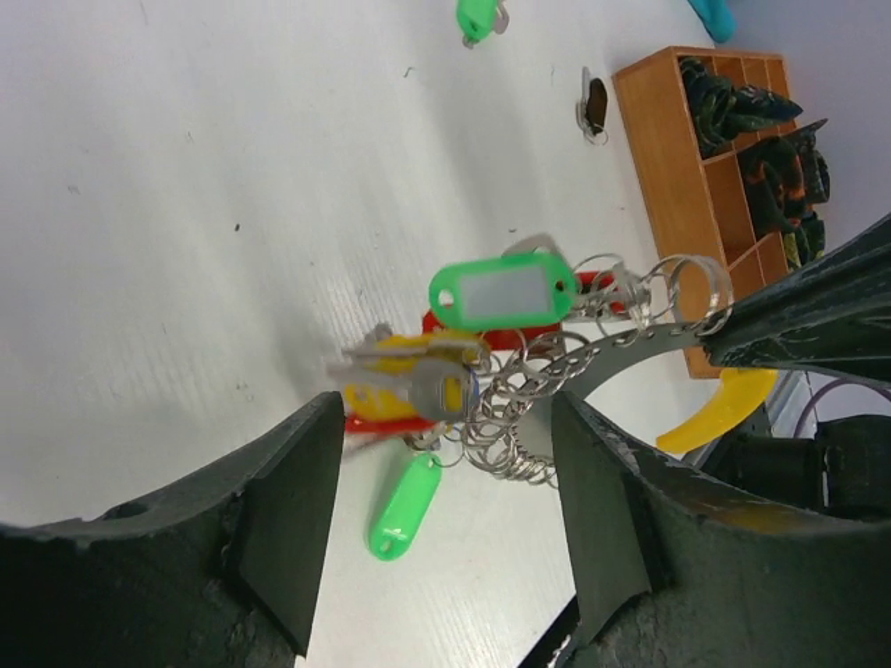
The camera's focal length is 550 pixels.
Would a sideways shift to the camera's right take the gripper toward or away from the dark key @ column 597, row 105?
Answer:
toward
Which direction, right or left, would the dark key @ column 597, row 105 travel in this view if relocated to the gripper's other side?
Answer:
left
